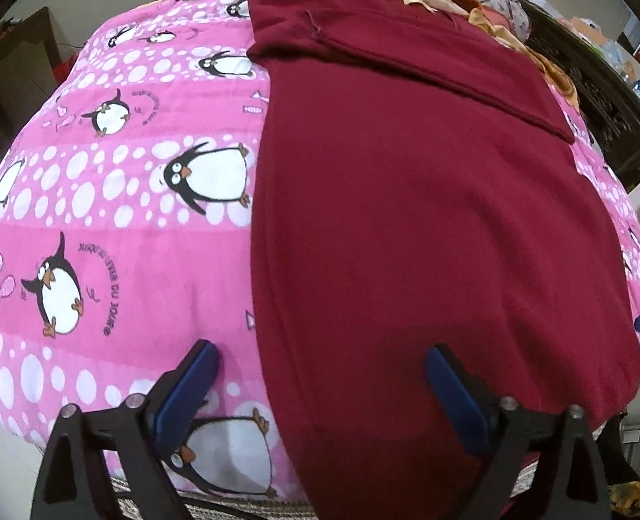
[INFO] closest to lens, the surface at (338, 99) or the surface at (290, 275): The surface at (290, 275).
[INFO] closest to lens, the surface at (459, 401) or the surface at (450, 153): The surface at (459, 401).
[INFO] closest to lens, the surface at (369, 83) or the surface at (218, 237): The surface at (218, 237).
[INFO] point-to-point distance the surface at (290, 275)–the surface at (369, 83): 17.2 cm.
